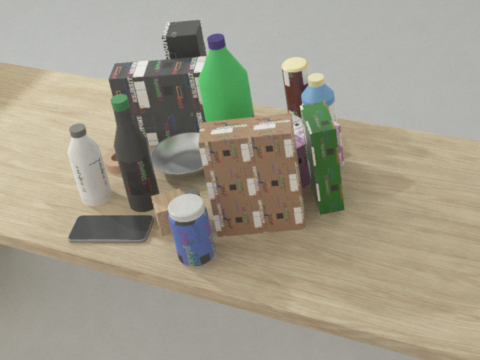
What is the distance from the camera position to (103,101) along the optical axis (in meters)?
2.194

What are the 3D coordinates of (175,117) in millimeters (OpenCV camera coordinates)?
(-127, -124, 1976)

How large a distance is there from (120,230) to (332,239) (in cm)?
38.7

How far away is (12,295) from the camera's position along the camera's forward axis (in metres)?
2.655

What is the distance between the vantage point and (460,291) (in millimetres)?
1566

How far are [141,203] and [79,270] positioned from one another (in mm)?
917

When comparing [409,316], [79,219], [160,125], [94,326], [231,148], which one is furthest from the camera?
[94,326]

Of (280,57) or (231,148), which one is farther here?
(280,57)

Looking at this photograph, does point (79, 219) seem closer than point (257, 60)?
Yes

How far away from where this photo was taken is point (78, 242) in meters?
1.802

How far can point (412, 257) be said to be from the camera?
5.395 ft

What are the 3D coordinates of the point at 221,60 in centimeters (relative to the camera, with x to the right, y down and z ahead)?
(-3.1, -20.4, 170.0)

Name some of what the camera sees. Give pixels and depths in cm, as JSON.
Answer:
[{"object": "box", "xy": [322, 157], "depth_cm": 169.5}, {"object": "can", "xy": [295, 82], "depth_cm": 193.7}]

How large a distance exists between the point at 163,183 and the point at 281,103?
1.363m

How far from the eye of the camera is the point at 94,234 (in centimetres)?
180.5

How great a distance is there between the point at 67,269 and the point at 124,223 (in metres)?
0.940

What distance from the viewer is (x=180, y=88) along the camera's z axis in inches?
76.11

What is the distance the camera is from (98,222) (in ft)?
6.010
